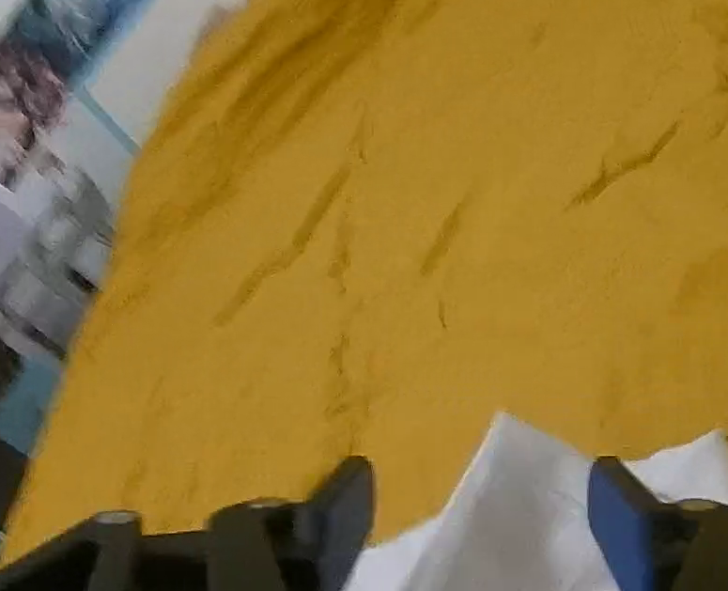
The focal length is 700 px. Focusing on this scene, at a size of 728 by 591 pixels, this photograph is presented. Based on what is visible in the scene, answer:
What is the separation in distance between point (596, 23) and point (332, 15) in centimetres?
69.1

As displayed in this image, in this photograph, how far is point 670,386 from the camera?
0.794 feet

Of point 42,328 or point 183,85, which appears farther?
point 42,328

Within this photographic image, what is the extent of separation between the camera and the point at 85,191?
1689mm

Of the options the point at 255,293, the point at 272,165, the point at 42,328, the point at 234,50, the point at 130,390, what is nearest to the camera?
the point at 255,293

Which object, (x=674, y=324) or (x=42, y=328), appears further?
(x=42, y=328)

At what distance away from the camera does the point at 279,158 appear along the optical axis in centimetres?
101.5

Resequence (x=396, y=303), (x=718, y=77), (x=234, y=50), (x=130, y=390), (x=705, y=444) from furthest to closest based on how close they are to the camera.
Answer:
1. (x=234, y=50)
2. (x=130, y=390)
3. (x=396, y=303)
4. (x=718, y=77)
5. (x=705, y=444)

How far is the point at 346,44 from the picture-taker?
108.9cm

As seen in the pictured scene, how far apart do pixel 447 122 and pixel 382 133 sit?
0.459ft

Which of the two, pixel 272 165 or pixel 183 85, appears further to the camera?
pixel 183 85

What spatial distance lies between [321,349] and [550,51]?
302 mm

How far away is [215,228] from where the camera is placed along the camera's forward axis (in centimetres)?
103.8

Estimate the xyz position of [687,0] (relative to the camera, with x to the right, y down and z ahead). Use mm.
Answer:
(214, -206, 415)

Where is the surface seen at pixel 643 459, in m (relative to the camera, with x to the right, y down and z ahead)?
(0.097, 0.058, 0.228)

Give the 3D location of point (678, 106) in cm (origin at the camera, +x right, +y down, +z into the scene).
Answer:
(16.9, -10.6, 34.8)

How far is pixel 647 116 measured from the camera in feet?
1.200

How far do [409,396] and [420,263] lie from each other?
0.398ft

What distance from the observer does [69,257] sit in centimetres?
154.9

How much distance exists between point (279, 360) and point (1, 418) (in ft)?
4.975

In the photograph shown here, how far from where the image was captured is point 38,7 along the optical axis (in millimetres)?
1474

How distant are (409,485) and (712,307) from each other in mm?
167

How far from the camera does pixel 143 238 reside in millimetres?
1234
